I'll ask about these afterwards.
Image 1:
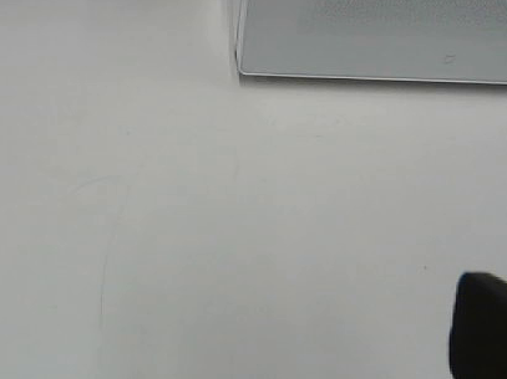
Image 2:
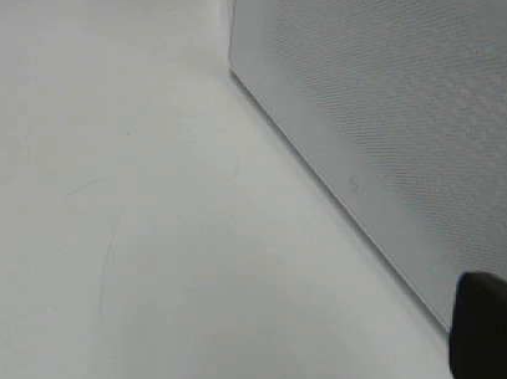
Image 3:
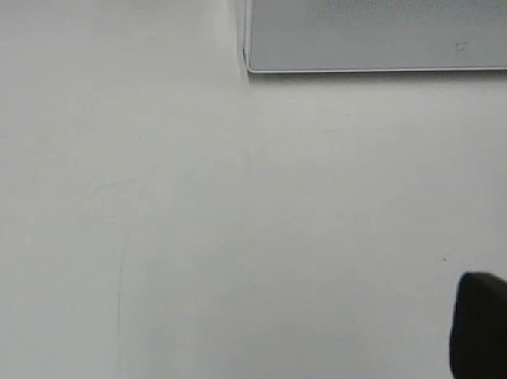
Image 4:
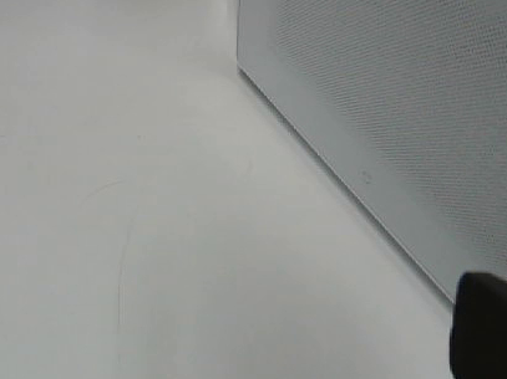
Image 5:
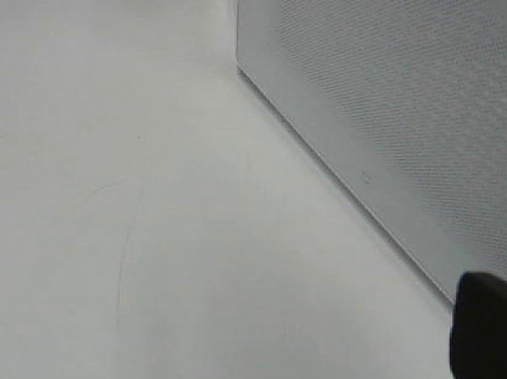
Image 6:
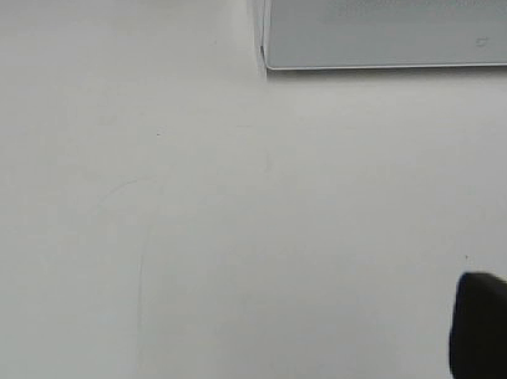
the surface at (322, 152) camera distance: 49.0 cm
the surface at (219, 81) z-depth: 54.4 cm
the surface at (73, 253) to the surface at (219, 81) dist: 20.9 cm
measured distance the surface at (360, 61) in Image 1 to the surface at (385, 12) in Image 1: 4.9 cm
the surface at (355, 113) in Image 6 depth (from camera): 51.9 cm
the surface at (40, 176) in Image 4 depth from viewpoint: 46.5 cm
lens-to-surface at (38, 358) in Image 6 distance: 37.1 cm
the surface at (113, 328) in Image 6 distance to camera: 38.6 cm
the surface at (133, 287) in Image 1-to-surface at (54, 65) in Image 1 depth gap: 14.0 cm
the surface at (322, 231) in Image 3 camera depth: 44.2 cm
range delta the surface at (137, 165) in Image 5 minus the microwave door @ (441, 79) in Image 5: 13.7 cm
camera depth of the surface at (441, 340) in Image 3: 39.2 cm
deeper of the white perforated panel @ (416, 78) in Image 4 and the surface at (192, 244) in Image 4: The surface at (192, 244) in Image 4
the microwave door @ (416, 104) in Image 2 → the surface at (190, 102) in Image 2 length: 22.2 cm
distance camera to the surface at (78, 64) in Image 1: 53.9 cm
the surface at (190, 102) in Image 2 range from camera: 51.9 cm
